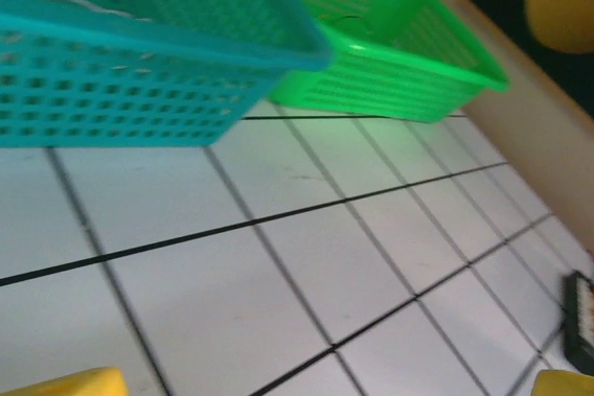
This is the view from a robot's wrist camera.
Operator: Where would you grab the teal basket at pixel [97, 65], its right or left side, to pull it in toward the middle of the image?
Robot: Right
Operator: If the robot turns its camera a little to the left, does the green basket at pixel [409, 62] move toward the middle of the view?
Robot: No
